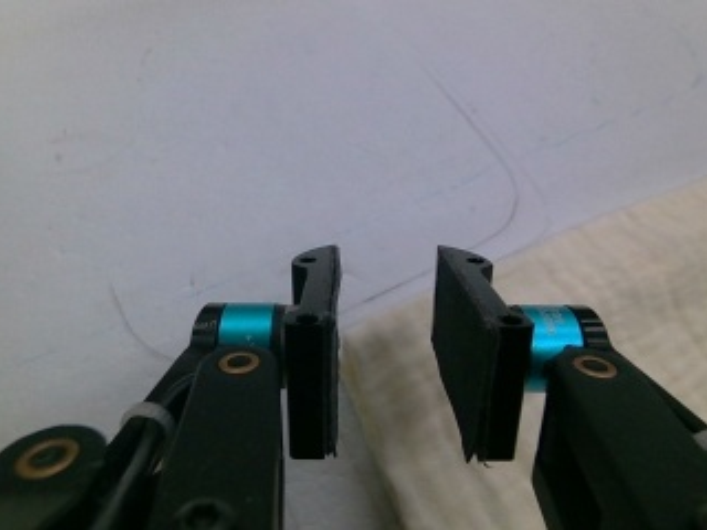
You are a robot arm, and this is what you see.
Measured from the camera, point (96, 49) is 19 centimetres away.
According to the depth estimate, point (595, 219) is 18 centimetres from the camera.
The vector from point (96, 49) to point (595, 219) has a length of 21 centimetres.
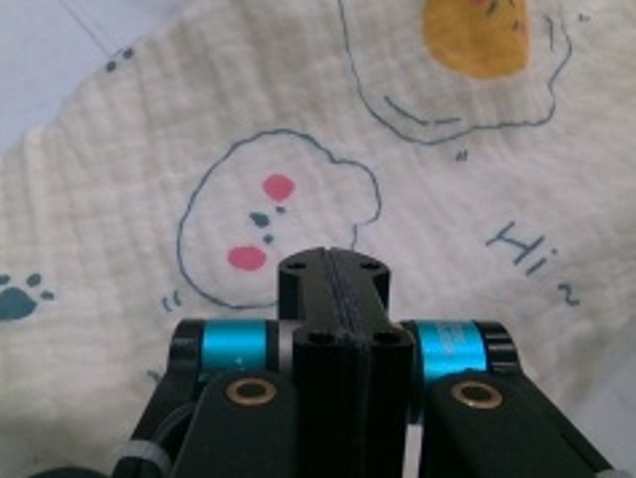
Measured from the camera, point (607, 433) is 17 centimetres away.
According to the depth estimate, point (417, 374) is 8 centimetres from the camera.
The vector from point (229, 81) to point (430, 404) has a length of 14 centimetres.
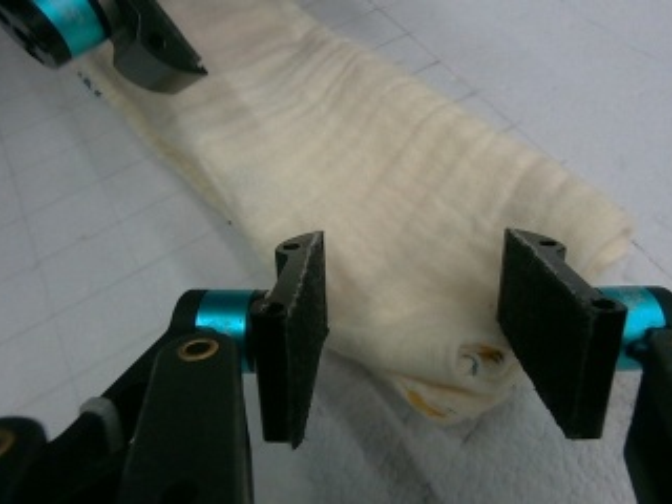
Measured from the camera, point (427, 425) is 10 centimetres away.
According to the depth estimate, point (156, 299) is 13 centimetres from the camera.
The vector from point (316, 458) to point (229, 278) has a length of 5 centimetres.
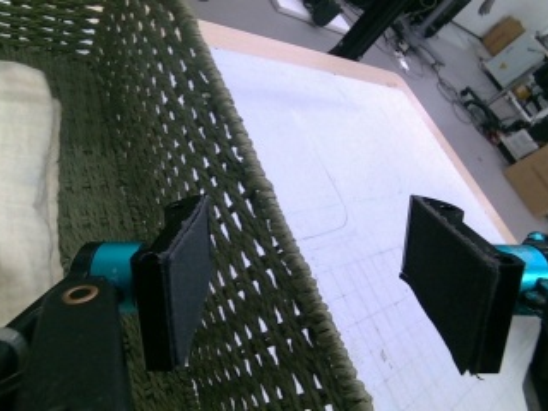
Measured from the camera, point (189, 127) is 18 centimetres away.
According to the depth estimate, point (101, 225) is 22 centimetres from the camera.
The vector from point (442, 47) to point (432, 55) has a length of 67 centimetres.
